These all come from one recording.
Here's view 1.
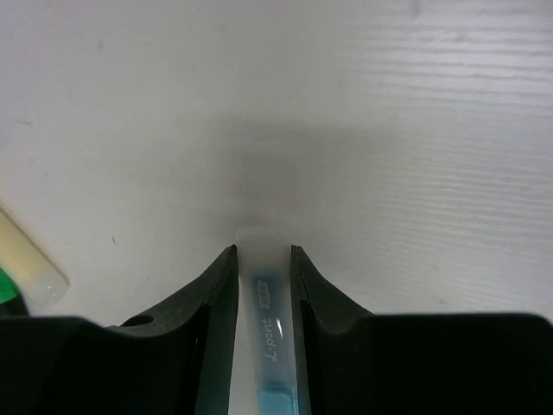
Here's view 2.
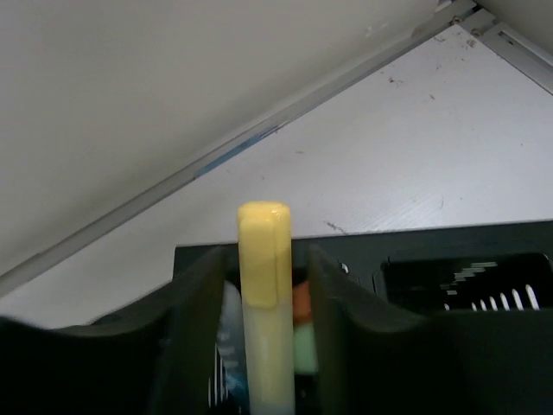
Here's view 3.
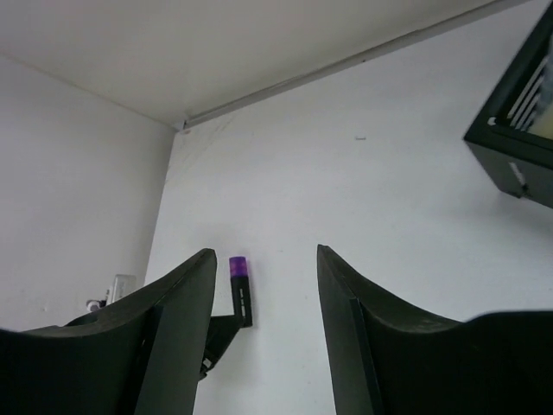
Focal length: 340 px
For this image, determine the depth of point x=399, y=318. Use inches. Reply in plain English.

Point x=399, y=318 is at a depth of 3 in.

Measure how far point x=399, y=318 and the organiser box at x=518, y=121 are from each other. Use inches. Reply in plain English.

From point x=399, y=318 to the organiser box at x=518, y=121 it is 10 in.

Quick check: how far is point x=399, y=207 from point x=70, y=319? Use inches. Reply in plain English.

The straight-line distance between point x=399, y=207 and point x=70, y=319 is 26 in.

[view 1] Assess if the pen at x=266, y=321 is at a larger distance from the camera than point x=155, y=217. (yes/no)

No.

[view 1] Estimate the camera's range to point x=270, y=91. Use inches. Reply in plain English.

Judging by eye, point x=270, y=91 is 6 in from the camera.

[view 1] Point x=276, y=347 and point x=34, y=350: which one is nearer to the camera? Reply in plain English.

Point x=276, y=347 and point x=34, y=350 differ in depth, and the closer of them is point x=34, y=350.

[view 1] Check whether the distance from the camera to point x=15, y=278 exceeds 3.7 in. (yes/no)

Yes.

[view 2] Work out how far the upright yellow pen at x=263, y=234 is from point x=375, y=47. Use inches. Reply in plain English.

The 3D distance between the upright yellow pen at x=263, y=234 and point x=375, y=47 comes to 13 in.

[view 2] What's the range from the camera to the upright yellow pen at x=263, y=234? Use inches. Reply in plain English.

The upright yellow pen at x=263, y=234 sits 5 in from the camera.

